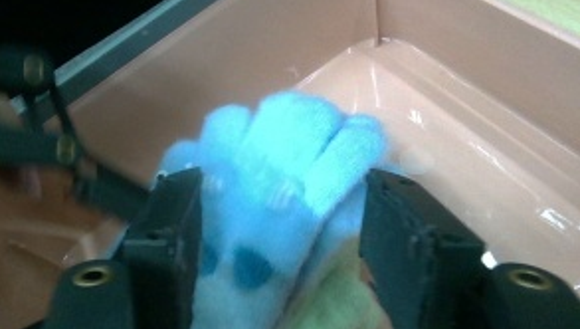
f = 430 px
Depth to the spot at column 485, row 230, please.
19.7cm
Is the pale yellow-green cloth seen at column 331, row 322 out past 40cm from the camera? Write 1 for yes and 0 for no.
0
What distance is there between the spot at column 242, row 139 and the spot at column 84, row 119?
8.4cm
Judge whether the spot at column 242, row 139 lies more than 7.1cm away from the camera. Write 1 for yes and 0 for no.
1
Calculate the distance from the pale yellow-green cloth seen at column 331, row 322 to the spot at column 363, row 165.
5.9cm
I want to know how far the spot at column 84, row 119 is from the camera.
19.5cm
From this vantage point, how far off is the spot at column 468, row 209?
20.3cm
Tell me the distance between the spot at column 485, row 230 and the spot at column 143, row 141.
16.9cm
